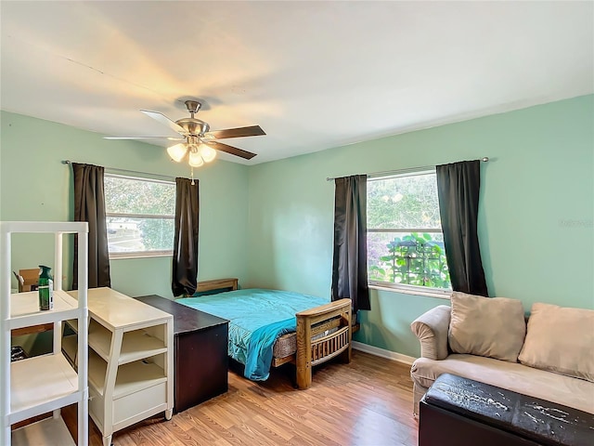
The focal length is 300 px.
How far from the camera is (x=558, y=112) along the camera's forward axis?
2492 mm

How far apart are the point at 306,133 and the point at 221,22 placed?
188 cm

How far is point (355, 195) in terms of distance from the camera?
141 inches

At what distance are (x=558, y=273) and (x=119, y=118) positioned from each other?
165 inches

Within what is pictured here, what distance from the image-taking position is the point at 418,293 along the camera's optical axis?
3.20m

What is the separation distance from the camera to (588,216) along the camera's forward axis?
236 centimetres

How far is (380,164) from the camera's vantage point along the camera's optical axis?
351cm

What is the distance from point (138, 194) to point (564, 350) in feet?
14.3

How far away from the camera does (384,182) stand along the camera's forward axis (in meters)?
3.57

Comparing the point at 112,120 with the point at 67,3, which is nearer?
the point at 67,3

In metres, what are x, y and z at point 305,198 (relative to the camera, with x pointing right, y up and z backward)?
(0.12, 0.35, -4.25)

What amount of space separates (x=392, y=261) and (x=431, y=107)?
1.68m

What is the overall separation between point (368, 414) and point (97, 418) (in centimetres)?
193

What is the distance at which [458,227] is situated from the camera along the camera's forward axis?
2.88 m

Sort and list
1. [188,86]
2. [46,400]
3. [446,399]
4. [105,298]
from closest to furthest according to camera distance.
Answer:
[46,400], [446,399], [188,86], [105,298]

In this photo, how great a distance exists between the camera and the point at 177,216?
13.2 feet

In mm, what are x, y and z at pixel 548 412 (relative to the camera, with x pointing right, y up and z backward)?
(1303, -977, -1554)

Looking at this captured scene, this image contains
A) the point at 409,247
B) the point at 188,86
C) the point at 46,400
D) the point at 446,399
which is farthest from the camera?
the point at 409,247

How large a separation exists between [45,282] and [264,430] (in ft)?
5.63

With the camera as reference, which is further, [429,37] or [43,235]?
[43,235]

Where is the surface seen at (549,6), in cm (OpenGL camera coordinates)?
(123, 105, -146)

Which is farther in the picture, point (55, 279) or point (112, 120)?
point (112, 120)

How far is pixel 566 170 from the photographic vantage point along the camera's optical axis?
8.04 ft
